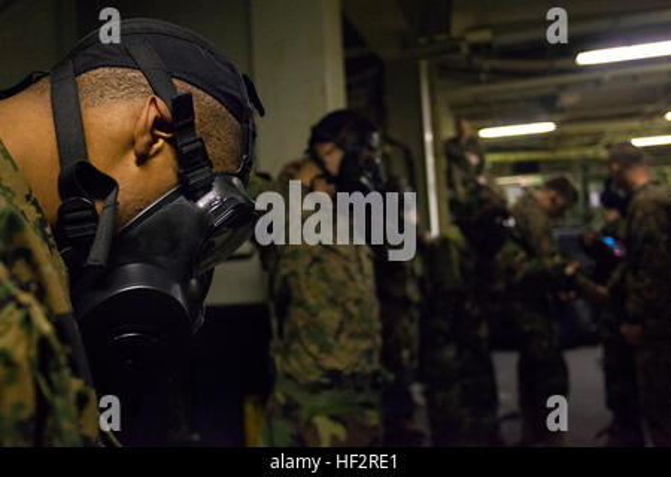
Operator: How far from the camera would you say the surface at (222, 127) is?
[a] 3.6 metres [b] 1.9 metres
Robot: [b] 1.9 metres
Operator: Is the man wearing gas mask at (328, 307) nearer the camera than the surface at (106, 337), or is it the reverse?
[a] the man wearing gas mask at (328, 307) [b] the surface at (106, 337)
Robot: [b] the surface at (106, 337)
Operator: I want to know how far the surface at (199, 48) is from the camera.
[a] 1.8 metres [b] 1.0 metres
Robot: [a] 1.8 metres
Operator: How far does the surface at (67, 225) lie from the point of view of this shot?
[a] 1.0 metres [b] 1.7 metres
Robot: [b] 1.7 metres
